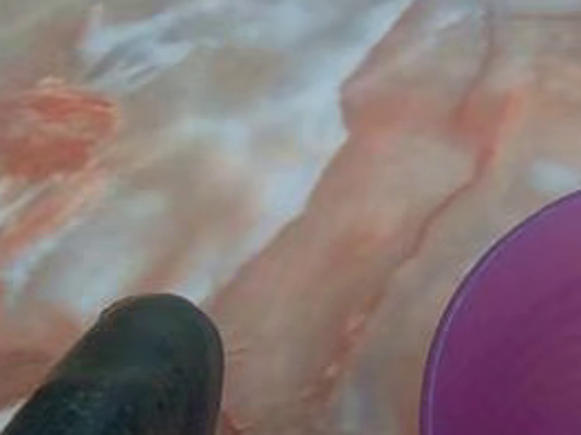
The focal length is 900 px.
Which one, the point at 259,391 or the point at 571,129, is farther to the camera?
the point at 571,129

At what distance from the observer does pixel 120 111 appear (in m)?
0.281

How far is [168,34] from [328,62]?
5.6cm

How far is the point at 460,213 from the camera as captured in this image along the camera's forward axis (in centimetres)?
23.2

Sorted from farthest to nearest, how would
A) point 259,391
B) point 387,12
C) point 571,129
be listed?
point 387,12 → point 571,129 → point 259,391

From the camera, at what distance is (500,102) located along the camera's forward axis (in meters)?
0.255

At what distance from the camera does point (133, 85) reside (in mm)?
288

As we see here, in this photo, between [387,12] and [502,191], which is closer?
[502,191]

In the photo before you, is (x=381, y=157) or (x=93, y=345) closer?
(x=93, y=345)

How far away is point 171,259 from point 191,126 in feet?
0.161

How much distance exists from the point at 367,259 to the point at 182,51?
10.6 cm

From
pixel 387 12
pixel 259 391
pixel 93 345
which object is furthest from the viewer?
pixel 387 12

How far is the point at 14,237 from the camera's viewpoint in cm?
25.5

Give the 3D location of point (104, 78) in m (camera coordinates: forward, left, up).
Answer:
(0.292, 0.057, 0.043)

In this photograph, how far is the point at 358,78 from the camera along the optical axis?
27.2 cm

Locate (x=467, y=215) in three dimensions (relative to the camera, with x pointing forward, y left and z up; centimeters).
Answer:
(23.1, -4.6, 0.1)

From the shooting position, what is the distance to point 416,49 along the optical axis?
276 mm

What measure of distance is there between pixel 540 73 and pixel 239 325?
0.117 m

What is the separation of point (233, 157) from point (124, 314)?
0.538 feet

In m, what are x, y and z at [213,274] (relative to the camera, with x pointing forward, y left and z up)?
(0.234, 0.019, -0.015)

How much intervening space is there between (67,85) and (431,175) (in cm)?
12.3

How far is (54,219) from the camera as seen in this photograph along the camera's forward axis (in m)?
0.256

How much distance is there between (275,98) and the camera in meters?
0.273
